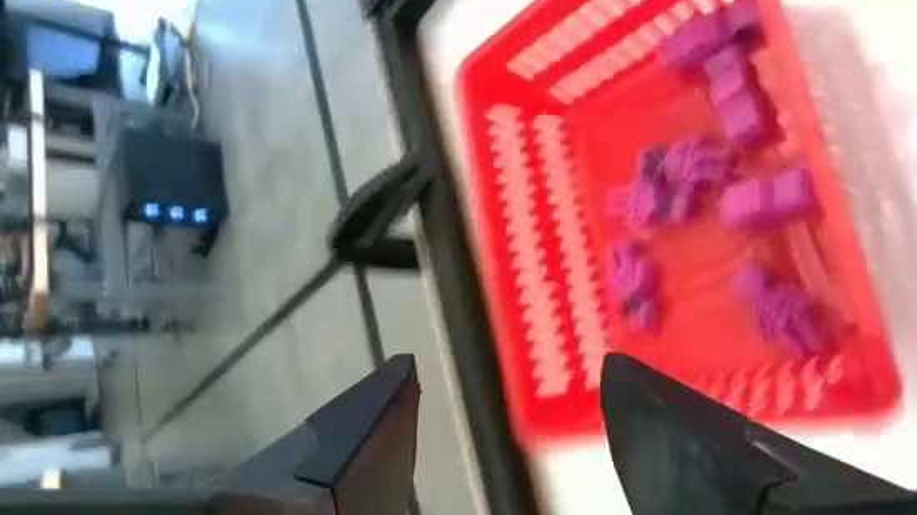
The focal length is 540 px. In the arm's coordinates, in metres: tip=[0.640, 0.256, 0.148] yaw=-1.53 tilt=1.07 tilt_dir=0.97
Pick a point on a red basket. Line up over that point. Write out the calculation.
Red basket: pixel (574, 99)
Going straight down, the gripper lands at: (748, 386)
Gap right in the picture ≈ -0.057 m
Gap up in the picture ≈ 0.120 m
Picture right, in the arm's axes = (cos(yaw), sin(yaw)) = (cos(-1.53), sin(-1.53)) = (0.041, -0.999)
Picture up, in the arm's axes = (-sin(yaw), cos(yaw)) = (0.999, 0.041)
Move = gap right · picture right + gap up · picture up = -0.057 · (0.041, -0.999) + 0.120 · (0.999, 0.041) = (0.118, 0.062) m
Goal = tip + move = (0.640, 0.256) + (0.118, 0.062) = (0.758, 0.318) m
Distance to move = √(0.118² + 0.062²) = 0.133 m
Already lined up (within 0.02 m)? 0.133 ≥ 0.02, so no
